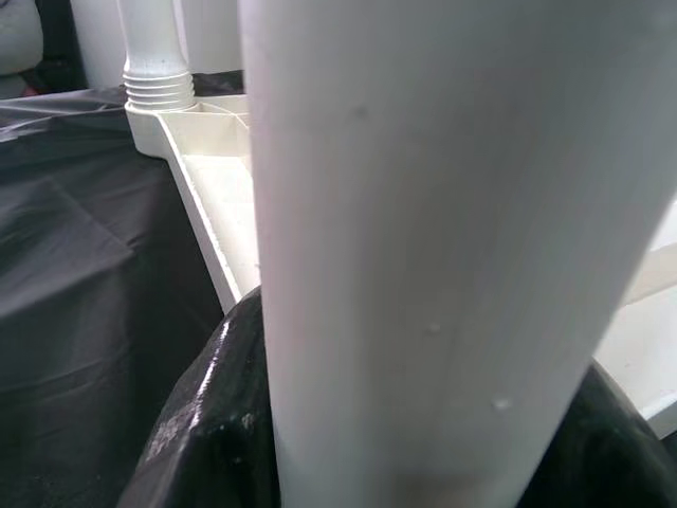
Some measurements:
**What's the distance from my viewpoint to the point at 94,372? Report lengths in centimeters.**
17.2 cm

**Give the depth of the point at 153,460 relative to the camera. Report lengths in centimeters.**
5.4 cm

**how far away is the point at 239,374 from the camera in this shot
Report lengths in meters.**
0.059 m

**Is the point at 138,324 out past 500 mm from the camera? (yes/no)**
No

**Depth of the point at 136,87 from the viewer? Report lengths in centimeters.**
31.7 cm

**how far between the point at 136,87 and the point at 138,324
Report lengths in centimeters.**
20.6 cm

